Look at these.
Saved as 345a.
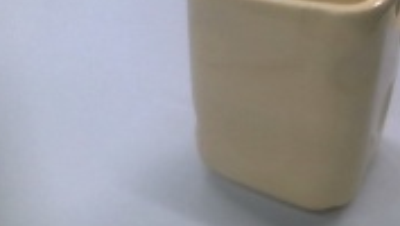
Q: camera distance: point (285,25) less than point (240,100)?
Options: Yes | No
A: Yes
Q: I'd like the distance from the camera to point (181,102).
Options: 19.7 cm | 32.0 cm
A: 32.0 cm
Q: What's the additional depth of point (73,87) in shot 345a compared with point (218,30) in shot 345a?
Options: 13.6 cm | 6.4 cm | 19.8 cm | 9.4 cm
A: 13.6 cm
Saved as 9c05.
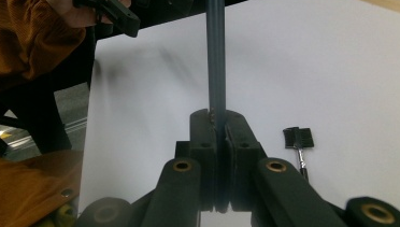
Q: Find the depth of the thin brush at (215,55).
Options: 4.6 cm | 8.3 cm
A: 8.3 cm
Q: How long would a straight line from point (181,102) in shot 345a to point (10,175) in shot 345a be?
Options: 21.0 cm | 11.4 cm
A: 11.4 cm
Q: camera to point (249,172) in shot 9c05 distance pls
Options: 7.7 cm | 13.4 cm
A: 7.7 cm
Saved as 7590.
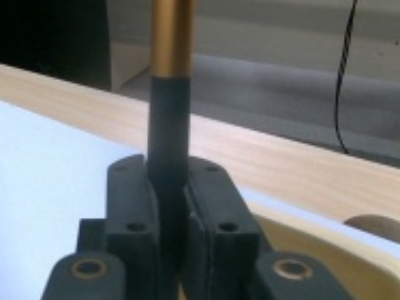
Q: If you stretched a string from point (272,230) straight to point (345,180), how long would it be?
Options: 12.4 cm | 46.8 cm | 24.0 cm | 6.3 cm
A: 24.0 cm
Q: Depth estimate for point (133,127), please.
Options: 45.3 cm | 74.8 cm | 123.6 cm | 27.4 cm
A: 45.3 cm
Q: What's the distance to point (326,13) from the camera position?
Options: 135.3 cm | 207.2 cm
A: 135.3 cm
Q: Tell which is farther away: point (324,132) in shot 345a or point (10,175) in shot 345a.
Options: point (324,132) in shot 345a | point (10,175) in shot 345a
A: point (10,175) in shot 345a
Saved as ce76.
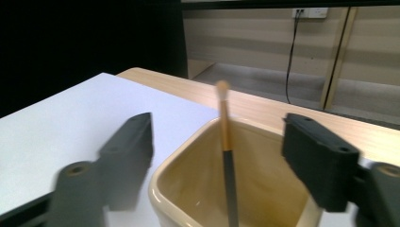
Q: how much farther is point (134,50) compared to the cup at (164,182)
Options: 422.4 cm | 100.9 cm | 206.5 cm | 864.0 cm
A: 100.9 cm
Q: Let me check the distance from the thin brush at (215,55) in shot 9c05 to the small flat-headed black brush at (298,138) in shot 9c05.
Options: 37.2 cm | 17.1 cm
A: 17.1 cm
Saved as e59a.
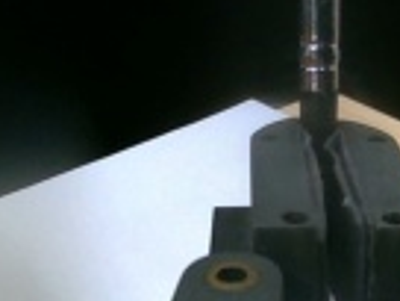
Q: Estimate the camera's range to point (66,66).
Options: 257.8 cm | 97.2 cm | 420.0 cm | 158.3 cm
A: 97.2 cm
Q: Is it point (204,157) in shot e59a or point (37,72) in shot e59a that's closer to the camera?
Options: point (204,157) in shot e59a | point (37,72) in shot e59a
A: point (204,157) in shot e59a
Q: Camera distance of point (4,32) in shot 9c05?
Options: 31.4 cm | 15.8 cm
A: 31.4 cm
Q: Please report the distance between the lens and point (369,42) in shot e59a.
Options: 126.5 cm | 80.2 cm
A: 126.5 cm
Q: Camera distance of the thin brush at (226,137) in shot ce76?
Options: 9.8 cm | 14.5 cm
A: 14.5 cm
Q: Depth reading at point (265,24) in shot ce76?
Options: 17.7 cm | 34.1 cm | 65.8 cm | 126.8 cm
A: 126.8 cm
